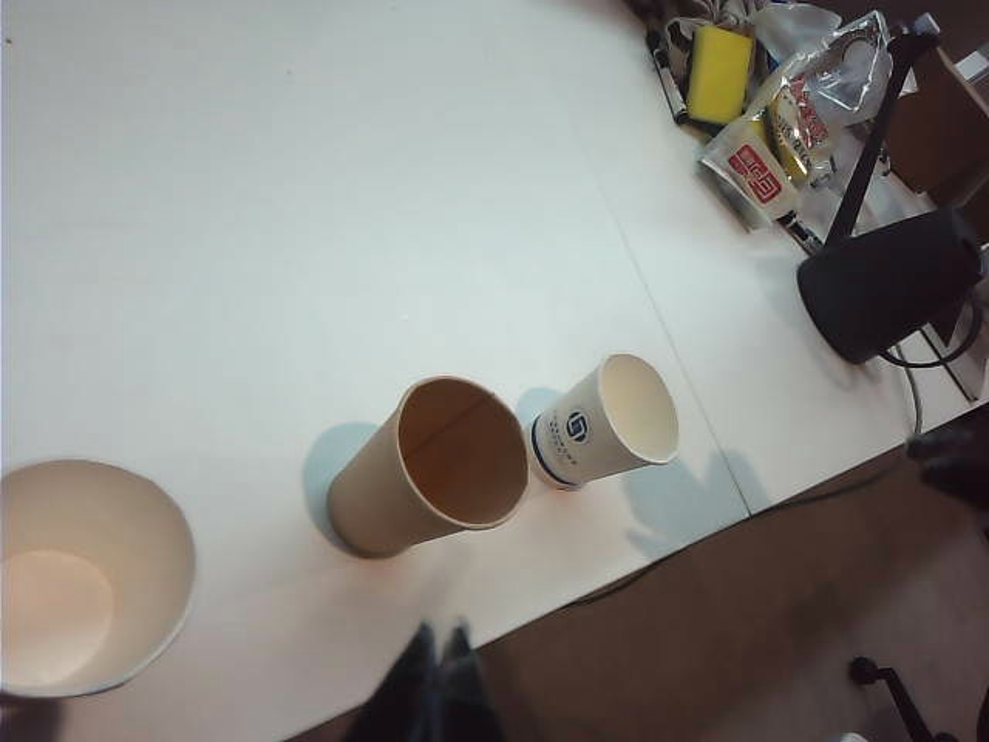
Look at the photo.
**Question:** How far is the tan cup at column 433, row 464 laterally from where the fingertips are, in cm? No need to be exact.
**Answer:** 3 cm to the left

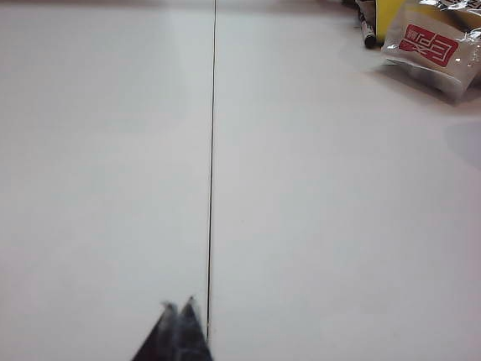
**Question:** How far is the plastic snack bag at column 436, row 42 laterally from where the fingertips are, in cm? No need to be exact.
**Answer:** 24 cm to the right

